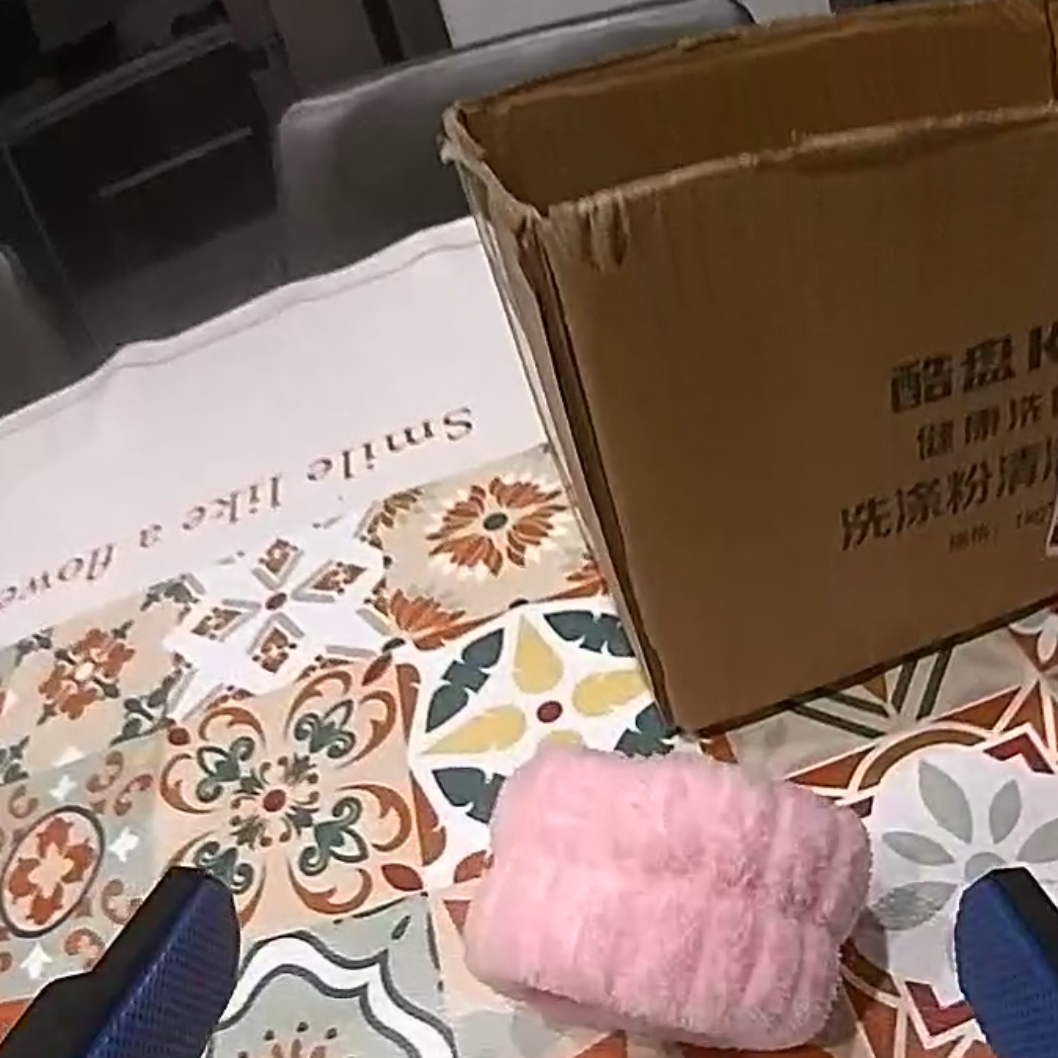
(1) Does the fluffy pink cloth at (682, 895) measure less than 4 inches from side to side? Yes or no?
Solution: Yes.
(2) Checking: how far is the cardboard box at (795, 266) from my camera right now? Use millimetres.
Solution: About 178 millimetres.
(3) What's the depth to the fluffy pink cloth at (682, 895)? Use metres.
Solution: Depth: 0.171 metres.
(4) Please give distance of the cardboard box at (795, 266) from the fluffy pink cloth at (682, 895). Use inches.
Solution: roughly 4.8 inches
